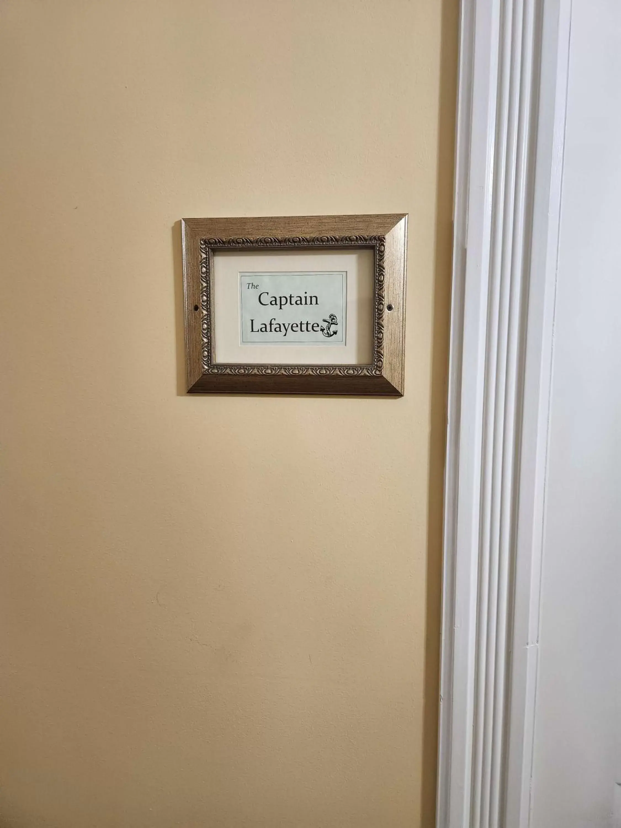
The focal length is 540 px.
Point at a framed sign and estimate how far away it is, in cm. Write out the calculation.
Pixel: (296, 305)
Edges: (186, 305), (403, 303)
Apparent size = √((403 - 186)² + (305 - 303)²) = 217 px
Actual size ≈ 23.3 cm
Distance = focal length · actual size / apparent size = 540 · 23.3 / 217 = 58.0 cm
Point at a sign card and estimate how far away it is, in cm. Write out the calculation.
Pixel: (293, 308)
Edges: (240, 308), (346, 307)
Apparent size = √((346 - 240)² + (308 - 307)²) = 106 px
Actual size ≈ 11.4 cm
Distance = focal length · actual size / apparent size = 540 · 11.4 / 106 = 58.1 cm
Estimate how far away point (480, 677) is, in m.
0.582
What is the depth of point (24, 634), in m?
0.665
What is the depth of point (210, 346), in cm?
59.5
